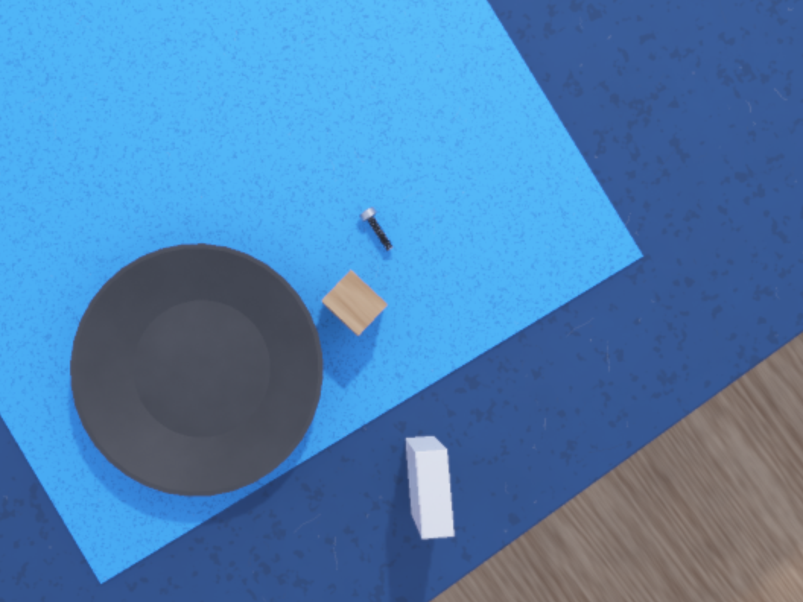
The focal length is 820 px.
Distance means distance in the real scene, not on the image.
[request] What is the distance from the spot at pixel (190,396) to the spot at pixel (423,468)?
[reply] 15.8 cm
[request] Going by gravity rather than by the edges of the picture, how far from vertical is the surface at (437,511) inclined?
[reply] 90°
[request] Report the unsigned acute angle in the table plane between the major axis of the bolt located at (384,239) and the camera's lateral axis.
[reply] 57°
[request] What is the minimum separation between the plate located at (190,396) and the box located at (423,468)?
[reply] 5.9 cm
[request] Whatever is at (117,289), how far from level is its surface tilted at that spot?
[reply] 31°
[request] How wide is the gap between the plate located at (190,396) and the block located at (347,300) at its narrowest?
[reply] 1.0 cm
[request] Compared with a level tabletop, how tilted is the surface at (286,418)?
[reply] 32°
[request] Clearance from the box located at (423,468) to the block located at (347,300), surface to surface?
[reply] 7.2 cm
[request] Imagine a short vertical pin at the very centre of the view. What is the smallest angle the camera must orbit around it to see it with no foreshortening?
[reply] 85°
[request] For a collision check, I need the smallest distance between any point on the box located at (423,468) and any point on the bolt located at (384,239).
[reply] 11.9 cm
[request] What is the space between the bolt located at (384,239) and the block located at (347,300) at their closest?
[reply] 2.6 cm
